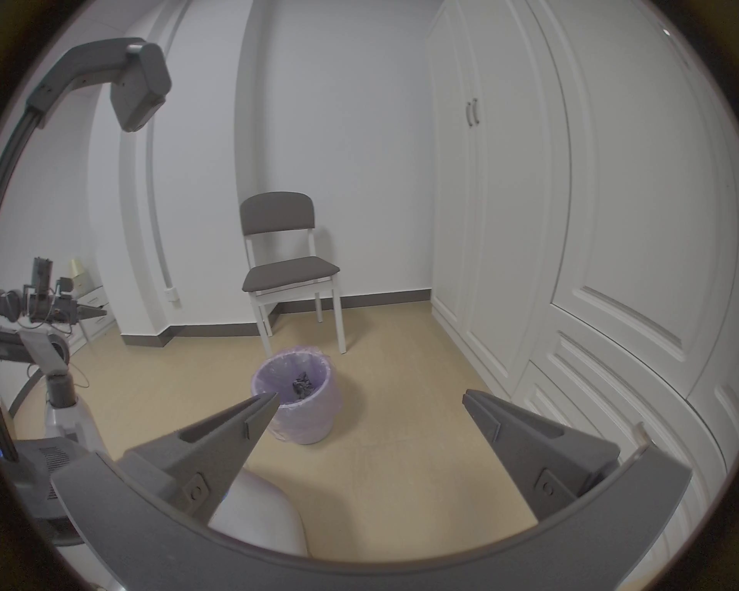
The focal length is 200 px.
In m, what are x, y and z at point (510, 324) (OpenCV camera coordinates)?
(0.460, 0.093, 0.560)

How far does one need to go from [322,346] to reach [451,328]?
0.695 meters

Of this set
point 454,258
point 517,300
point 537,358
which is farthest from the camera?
point 454,258

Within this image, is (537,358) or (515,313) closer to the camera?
(537,358)

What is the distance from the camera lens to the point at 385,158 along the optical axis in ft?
3.530

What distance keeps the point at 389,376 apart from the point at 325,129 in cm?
140.1

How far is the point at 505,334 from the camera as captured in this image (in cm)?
58.6

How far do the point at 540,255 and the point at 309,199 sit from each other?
1.045m

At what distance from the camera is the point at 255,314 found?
702 mm

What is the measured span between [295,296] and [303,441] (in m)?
0.514

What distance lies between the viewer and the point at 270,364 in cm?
56.7

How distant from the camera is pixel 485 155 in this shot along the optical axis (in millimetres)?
551

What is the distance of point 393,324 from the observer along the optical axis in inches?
47.32

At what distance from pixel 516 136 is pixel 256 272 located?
1074mm

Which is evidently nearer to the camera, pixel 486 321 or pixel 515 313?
pixel 515 313

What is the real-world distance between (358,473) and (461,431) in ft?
1.161

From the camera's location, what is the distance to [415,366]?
86.3 centimetres

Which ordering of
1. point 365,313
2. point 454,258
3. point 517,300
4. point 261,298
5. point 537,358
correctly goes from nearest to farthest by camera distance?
point 537,358, point 517,300, point 261,298, point 454,258, point 365,313

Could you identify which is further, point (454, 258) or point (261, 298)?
point (454, 258)

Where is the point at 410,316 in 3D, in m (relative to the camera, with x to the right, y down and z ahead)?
(0.273, 0.135, 1.287)

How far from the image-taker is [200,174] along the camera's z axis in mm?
750

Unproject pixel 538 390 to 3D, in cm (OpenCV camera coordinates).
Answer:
(48.2, 27.0, 42.8)

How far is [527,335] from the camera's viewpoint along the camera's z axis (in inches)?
19.17
